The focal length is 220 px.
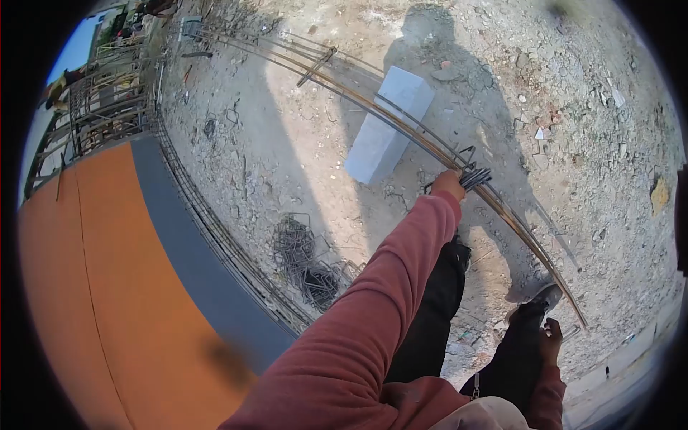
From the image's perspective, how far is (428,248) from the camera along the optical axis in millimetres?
297

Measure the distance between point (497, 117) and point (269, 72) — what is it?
3.509 ft

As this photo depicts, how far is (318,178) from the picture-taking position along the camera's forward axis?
38.57 inches

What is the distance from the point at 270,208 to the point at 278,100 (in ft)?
2.010

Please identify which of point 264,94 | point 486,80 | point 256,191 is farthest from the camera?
point 256,191

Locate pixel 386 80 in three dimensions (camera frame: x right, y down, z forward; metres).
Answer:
(0.087, -0.381, 0.513)

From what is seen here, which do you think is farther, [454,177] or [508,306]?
[508,306]

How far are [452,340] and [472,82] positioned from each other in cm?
115.9

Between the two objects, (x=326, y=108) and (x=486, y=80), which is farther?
(x=326, y=108)

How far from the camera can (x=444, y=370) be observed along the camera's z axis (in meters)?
1.051

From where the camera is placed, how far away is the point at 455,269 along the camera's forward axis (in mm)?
619

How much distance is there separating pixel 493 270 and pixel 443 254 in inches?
13.16

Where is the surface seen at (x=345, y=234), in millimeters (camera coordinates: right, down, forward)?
(-43, 68, 1010)

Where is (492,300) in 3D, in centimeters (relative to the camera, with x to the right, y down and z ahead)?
(60.4, 35.2, 78.2)

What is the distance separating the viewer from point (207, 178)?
151.9cm

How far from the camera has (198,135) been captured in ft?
4.774

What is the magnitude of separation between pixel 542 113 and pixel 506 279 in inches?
25.56

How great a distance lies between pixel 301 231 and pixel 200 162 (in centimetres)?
127.2

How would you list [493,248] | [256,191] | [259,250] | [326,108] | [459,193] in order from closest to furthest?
[459,193], [493,248], [326,108], [256,191], [259,250]

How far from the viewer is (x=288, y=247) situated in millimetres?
1201

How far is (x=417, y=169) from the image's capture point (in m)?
0.758

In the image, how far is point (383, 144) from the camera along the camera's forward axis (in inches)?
23.02

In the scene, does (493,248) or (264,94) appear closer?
(493,248)
